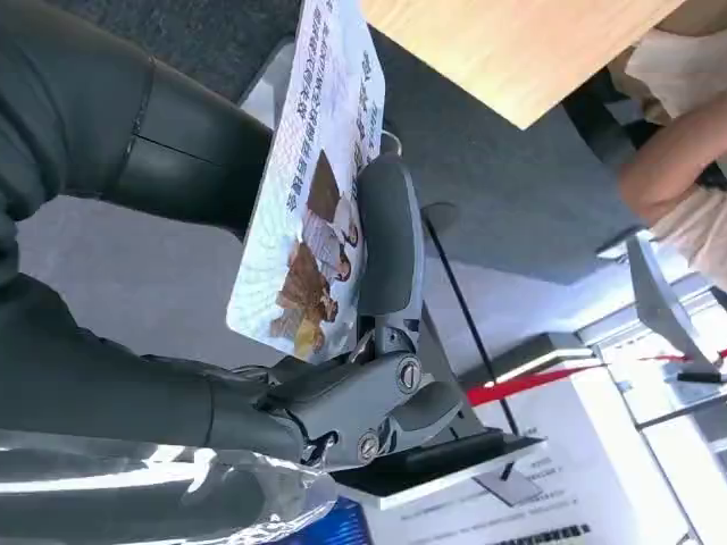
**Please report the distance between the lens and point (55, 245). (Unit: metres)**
Roughly 1.668 m.

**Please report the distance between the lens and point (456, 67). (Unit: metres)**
Roughly 0.426 m.

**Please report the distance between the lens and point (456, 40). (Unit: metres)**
Roughly 0.400 m.

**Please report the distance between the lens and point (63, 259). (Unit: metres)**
Roughly 1.738 m.

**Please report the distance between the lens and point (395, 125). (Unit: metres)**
Roughly 1.674 m.

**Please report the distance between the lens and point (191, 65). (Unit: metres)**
Roughly 1.216 m.

